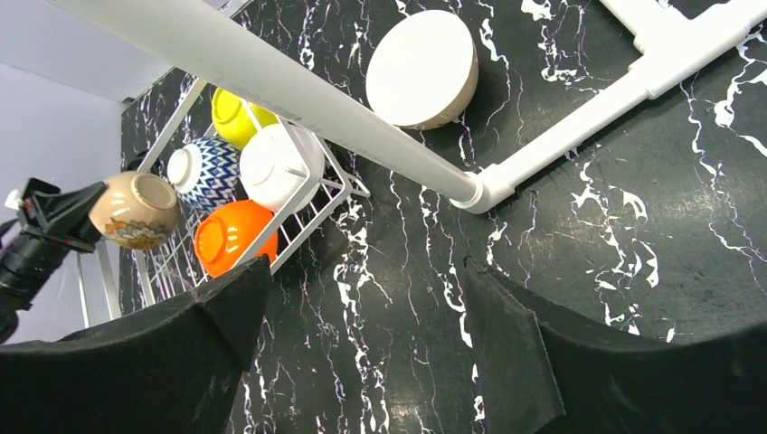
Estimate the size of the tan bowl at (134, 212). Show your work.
Actual size ≈ 10.1 cm
Edge pixels: (120, 245), (153, 174)
Size in the image = √((153 - 120)² + (245 - 174)²) = 78 px
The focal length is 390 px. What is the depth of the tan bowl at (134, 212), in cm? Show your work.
Depth = focal length × actual size / size in the image = 390 × 10.1 / 78 = 50.5 cm
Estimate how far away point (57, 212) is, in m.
0.493
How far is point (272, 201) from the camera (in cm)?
43.5
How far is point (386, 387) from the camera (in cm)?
42.0
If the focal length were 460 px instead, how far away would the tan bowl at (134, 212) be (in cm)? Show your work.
Depth = focal length × actual size / size in the image = 460 × 10.1 / 78 = 59.6 cm
